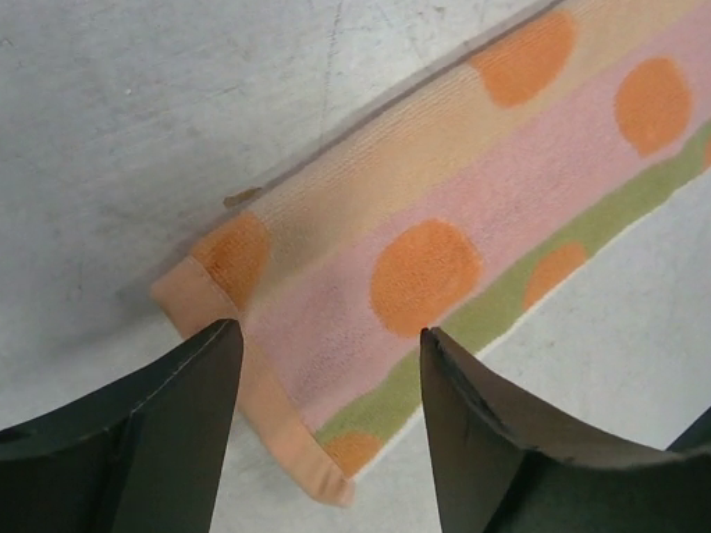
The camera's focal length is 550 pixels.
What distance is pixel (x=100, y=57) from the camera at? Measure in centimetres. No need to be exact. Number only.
13
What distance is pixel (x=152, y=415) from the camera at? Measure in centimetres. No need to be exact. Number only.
9
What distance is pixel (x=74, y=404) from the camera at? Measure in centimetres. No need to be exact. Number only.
9
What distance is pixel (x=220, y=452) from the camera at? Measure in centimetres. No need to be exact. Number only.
13
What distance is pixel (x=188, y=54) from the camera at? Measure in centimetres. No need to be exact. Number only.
14
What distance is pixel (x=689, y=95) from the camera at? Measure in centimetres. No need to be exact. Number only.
27
